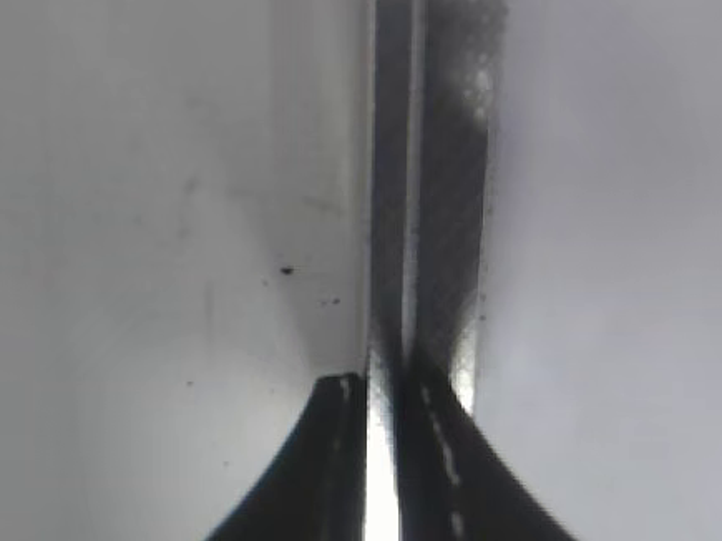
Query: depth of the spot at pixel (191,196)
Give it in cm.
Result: 11.2 cm
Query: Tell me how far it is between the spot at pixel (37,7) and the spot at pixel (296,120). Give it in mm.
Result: 35 mm
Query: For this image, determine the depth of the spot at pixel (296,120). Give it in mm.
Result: 105 mm
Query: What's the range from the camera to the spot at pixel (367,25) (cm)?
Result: 9.4 cm
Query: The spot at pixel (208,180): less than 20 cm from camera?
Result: yes
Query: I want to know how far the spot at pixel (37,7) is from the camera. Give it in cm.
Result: 10.0 cm
